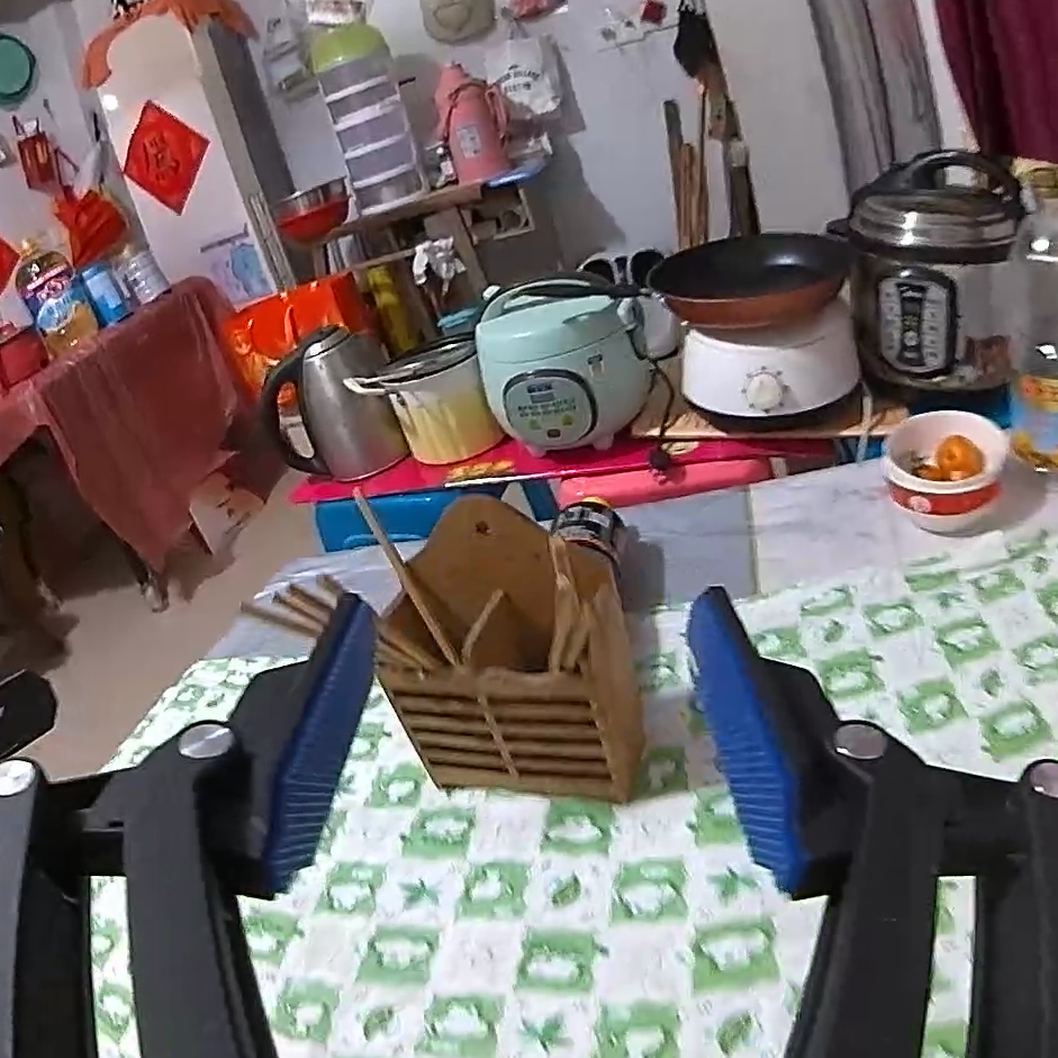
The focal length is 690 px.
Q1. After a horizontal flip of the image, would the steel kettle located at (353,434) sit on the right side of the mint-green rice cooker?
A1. yes

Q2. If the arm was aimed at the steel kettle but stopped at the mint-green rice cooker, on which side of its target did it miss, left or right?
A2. right

